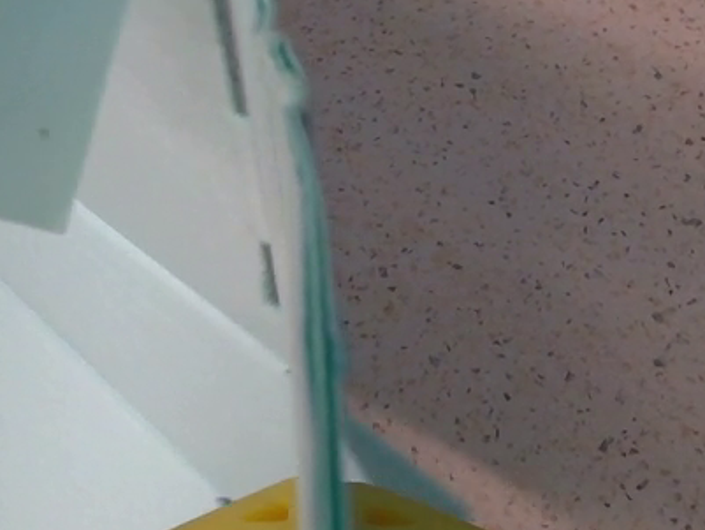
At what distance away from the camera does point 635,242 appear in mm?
268

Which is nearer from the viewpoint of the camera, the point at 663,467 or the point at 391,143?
the point at 663,467

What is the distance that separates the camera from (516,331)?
0.832 feet

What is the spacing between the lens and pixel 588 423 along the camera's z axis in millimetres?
237

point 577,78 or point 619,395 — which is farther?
point 577,78

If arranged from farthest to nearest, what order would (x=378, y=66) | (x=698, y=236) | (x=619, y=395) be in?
1. (x=378, y=66)
2. (x=698, y=236)
3. (x=619, y=395)

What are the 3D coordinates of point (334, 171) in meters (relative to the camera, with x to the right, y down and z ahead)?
(-0.008, -0.039, 0.289)

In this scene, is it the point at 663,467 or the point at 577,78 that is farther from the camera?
the point at 577,78

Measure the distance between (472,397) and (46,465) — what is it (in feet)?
0.48

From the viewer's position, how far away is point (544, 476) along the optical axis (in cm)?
23.0

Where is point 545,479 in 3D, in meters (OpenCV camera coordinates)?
(0.063, 0.071, 0.229)

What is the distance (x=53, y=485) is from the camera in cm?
22.0

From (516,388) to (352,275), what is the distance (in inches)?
2.87

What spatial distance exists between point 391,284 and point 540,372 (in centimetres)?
6.3

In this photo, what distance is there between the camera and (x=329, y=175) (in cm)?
28.8

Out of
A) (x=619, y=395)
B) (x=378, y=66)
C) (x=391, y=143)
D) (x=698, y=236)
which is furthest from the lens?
(x=378, y=66)

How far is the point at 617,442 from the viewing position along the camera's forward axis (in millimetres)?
234

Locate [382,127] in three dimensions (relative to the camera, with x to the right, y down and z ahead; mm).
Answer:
(13, -59, 299)

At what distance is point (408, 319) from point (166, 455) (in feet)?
0.32

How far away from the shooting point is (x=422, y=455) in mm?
235

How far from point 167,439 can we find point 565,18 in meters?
0.25

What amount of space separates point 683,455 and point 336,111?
189 millimetres

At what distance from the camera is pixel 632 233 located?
269 mm
